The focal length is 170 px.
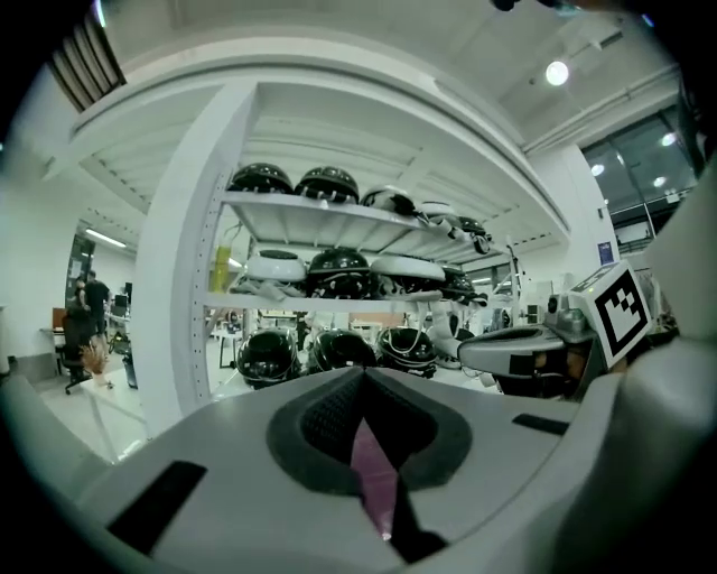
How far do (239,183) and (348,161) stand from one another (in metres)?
1.373

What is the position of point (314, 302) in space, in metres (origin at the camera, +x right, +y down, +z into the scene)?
(-0.171, 0.067, 0.622)

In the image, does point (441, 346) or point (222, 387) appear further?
point (441, 346)

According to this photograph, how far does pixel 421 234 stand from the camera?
97.6 cm

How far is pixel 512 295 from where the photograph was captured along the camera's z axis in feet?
3.413

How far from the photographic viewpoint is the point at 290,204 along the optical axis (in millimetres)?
625

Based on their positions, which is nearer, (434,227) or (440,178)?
(434,227)

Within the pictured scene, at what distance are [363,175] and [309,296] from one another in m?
1.678

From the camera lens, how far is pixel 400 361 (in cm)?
83.6

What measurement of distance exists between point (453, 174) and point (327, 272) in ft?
6.411

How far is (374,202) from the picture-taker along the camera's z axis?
817mm

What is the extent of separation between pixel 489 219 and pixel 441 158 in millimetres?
2038

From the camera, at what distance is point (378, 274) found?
2.863 feet

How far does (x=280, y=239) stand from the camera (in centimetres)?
109.7

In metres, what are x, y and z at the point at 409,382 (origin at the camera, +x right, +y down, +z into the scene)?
(0.027, 0.054, 0.083)

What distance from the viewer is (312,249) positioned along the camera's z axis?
3.965 feet

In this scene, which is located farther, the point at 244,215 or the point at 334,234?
the point at 334,234

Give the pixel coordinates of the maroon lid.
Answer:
(371, 472)
